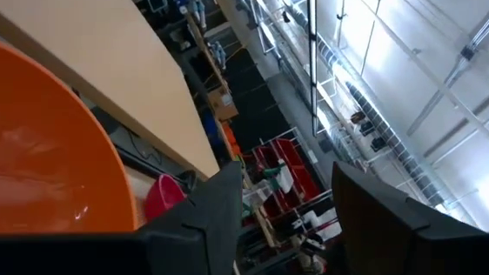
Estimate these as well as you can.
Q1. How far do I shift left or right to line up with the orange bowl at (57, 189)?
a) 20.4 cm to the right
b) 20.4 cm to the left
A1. b

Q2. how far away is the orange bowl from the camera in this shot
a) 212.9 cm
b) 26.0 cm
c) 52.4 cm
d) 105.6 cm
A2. b

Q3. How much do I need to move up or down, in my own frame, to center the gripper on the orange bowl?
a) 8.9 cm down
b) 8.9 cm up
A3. a

